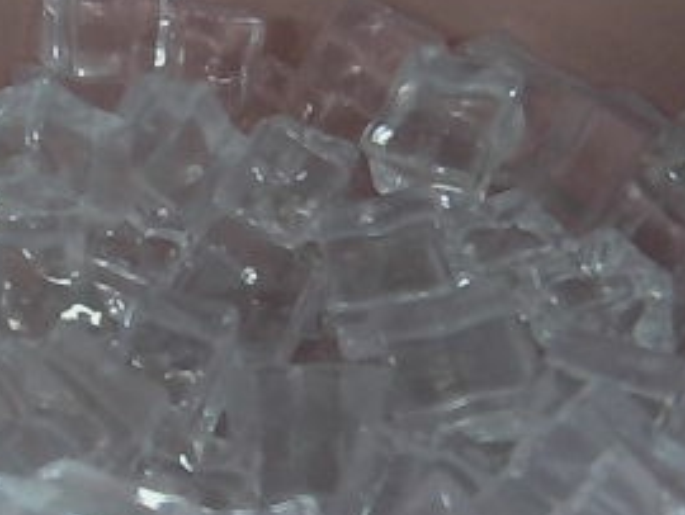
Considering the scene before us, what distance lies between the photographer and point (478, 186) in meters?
0.222

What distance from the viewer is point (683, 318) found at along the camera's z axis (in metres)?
0.203

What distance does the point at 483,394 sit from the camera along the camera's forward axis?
20.0 cm

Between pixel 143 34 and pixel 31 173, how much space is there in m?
0.038

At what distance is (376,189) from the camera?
22.9 centimetres

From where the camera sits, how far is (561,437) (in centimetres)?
18.1

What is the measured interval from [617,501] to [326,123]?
0.099 m

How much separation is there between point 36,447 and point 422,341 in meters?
0.068

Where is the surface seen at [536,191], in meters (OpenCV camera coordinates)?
(0.035, -0.012, 0.224)

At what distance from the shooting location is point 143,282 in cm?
21.1

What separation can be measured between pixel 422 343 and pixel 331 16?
0.242 ft

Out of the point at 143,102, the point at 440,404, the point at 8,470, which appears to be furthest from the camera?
the point at 143,102

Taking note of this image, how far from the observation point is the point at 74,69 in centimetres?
22.6

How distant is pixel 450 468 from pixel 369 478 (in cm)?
1.3

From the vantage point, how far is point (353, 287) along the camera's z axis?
0.212 meters

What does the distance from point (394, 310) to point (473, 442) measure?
0.029 m

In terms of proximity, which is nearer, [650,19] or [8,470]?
[8,470]

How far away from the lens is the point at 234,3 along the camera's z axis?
0.237 m

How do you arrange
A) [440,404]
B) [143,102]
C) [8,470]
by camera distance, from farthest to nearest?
[143,102] → [440,404] → [8,470]

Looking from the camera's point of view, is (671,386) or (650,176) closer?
(671,386)

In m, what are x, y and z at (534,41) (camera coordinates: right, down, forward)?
(0.037, -0.042, 0.239)

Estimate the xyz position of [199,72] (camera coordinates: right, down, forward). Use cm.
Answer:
(-2.8, -3.7, 23.1)

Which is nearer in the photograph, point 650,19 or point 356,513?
point 356,513
